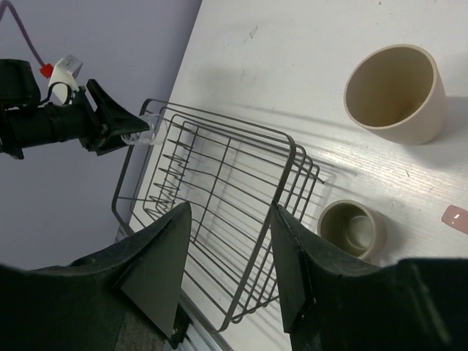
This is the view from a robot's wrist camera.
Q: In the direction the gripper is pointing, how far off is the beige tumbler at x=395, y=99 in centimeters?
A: 18.7 cm
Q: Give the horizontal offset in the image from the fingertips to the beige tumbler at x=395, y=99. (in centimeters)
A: 17.8 cm to the right
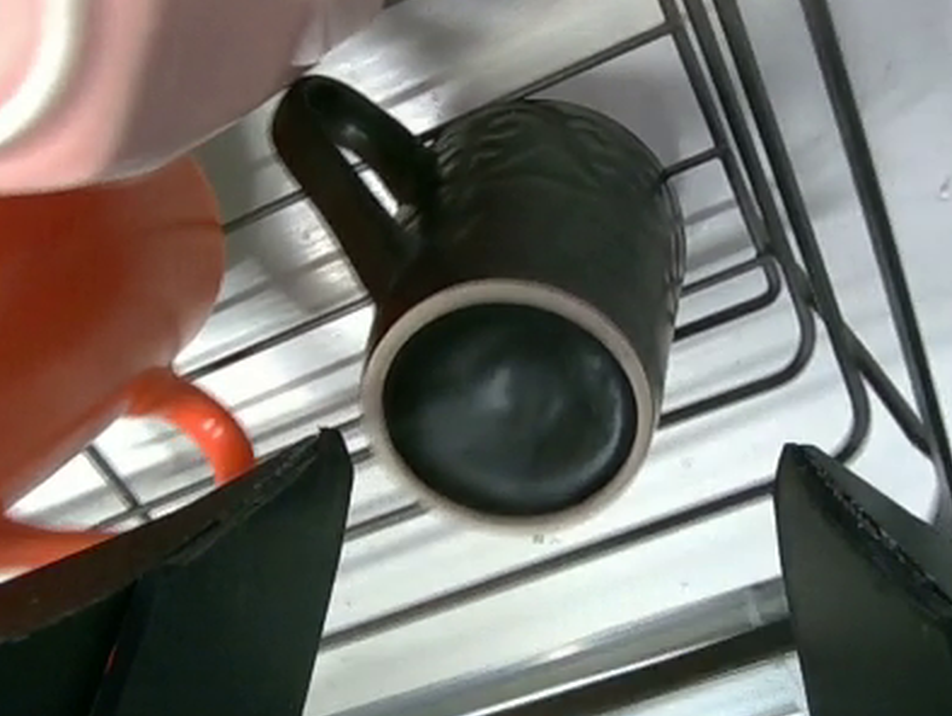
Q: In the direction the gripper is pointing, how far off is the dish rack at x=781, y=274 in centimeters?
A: 10.1 cm
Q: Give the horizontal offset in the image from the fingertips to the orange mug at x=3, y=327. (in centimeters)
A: 9.4 cm to the left
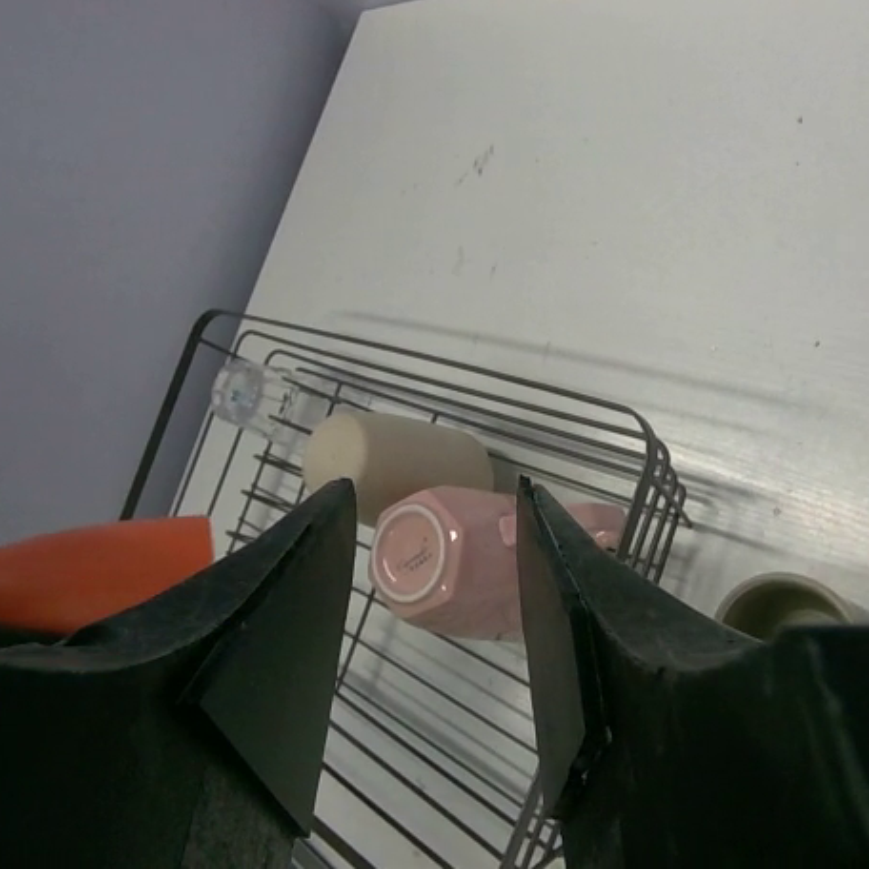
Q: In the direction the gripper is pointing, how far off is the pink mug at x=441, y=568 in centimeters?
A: 8.4 cm
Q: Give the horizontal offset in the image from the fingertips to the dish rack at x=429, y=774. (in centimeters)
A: 1.4 cm to the left
